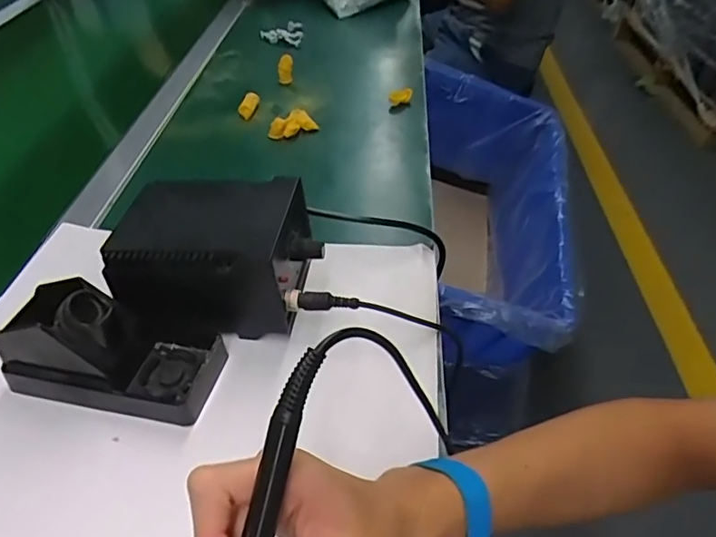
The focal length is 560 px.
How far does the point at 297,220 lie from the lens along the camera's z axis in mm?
495

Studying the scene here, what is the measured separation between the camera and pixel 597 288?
1.583 meters

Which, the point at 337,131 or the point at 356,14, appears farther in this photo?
the point at 356,14

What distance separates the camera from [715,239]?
150.0cm

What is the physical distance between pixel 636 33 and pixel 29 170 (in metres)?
1.892

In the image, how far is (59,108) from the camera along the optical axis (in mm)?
1357

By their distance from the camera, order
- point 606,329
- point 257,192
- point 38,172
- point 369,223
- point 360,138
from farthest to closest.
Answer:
point 606,329, point 38,172, point 360,138, point 369,223, point 257,192

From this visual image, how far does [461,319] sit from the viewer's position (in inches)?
33.13

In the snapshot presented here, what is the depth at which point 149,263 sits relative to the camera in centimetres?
41.9

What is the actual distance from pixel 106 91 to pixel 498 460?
57.84 inches

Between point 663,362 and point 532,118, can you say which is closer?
point 532,118

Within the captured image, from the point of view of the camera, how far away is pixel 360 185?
2.183ft

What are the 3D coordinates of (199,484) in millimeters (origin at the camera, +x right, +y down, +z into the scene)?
(-67, 92, 235)

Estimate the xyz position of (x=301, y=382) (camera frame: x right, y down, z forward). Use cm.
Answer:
(-2.4, 4.9, 23.8)

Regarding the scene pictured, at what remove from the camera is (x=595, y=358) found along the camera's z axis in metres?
1.718

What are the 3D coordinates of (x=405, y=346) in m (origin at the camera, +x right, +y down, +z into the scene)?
(0.040, 0.066, 0.472)

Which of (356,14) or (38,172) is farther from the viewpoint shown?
(38,172)

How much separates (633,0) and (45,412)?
6.547 ft

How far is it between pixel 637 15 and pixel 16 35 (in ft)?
5.814

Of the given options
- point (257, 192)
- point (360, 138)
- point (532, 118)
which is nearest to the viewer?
point (257, 192)

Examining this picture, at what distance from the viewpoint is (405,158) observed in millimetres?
682

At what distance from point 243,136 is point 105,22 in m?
1.244

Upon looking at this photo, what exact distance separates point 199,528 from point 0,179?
1499 mm
